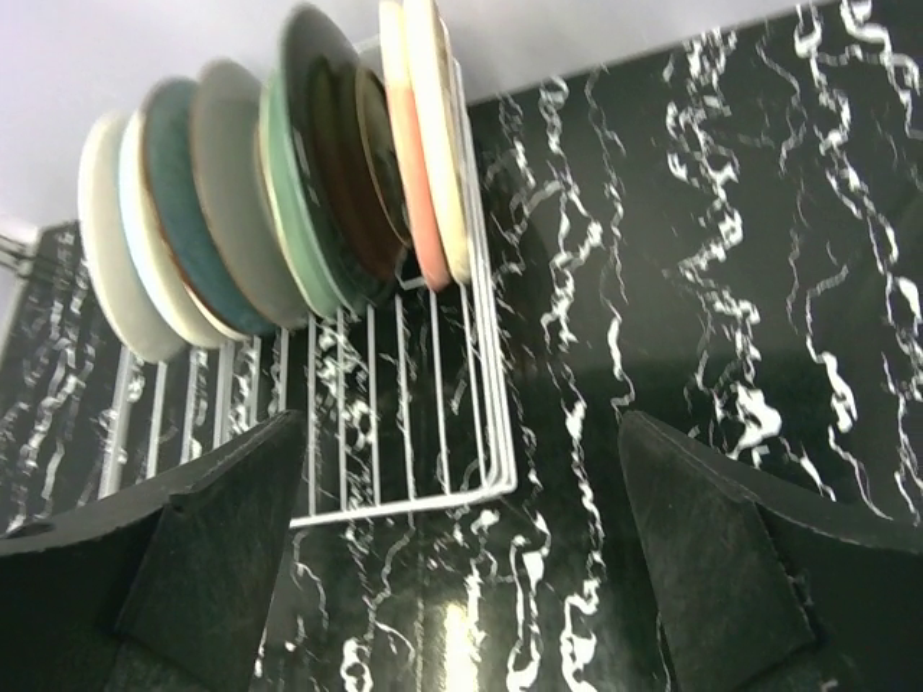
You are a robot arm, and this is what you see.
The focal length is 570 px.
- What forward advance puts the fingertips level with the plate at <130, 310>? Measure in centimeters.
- Approximately 20.4 cm.
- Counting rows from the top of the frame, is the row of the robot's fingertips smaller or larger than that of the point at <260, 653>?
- Smaller.
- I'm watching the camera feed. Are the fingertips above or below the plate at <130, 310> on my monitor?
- Below.
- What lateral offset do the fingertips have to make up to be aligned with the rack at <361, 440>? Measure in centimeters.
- 8.9 cm to the left.
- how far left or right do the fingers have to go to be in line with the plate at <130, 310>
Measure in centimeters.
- 24.1 cm to the left.
